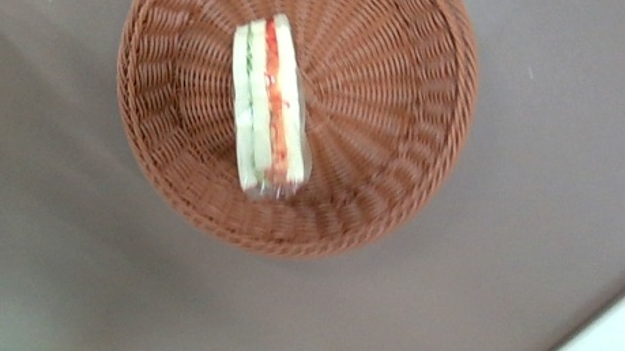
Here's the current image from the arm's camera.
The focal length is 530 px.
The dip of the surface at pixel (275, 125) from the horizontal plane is 40 deg.
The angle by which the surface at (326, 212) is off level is 46 deg.
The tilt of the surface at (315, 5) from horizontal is 6 deg.
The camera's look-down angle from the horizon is 73 deg.
